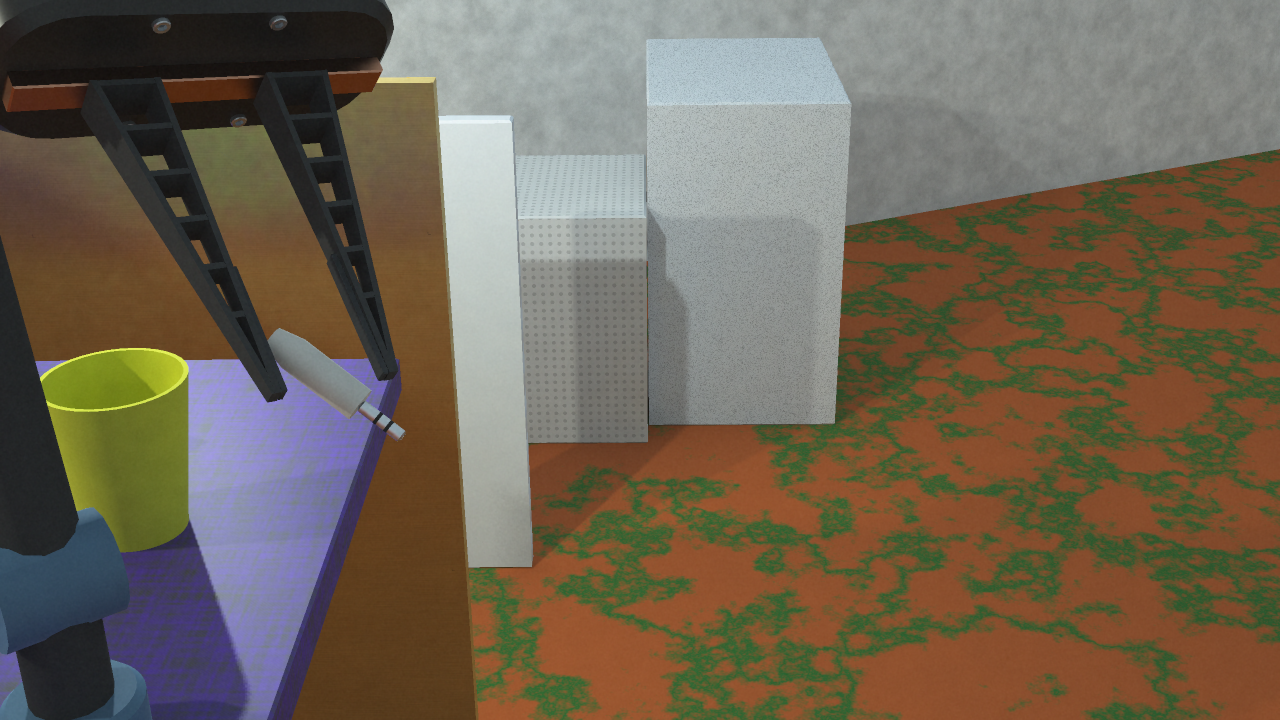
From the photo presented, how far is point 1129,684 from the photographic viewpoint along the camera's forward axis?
2283 mm

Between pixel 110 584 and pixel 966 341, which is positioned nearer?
pixel 110 584

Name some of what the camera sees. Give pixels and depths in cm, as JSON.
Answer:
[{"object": "plug", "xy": [327, 380], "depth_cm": 38.9}]

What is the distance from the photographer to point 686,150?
282.5 cm

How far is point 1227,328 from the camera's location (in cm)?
349.9

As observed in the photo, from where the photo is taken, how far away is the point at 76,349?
141.2 cm

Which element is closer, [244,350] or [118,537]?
[244,350]

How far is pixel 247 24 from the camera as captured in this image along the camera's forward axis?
0.419m

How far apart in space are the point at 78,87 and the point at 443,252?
0.969 meters

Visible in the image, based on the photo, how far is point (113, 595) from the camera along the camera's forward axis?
0.703m

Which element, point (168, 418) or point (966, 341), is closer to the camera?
point (168, 418)

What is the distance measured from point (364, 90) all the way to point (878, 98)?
3.710m

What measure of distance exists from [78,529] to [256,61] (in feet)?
1.138

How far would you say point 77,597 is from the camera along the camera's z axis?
69.0 centimetres

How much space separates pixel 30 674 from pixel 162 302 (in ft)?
2.394

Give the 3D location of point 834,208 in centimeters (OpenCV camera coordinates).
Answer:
(37.4, -29.1, 287.2)

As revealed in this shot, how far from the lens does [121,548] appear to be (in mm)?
917

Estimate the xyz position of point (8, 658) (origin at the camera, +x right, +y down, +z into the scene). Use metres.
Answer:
(-0.347, 0.164, 0.821)
